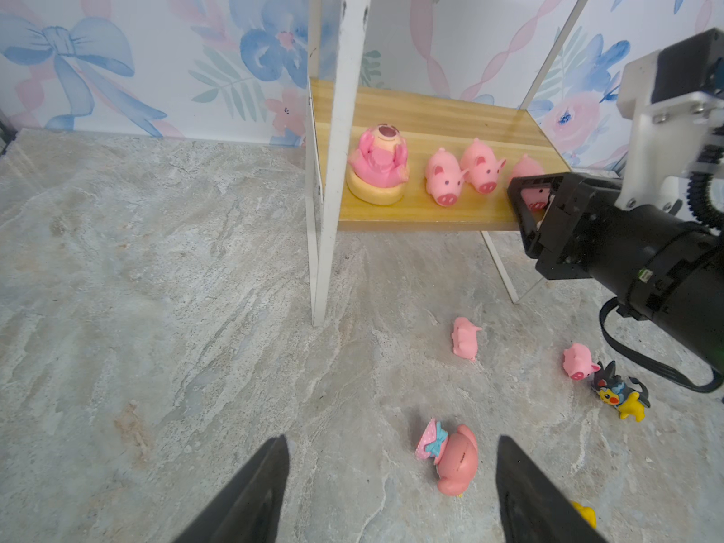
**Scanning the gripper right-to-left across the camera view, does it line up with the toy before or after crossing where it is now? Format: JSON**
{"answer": "before"}

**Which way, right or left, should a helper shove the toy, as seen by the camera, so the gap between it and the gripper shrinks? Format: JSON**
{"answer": "left"}

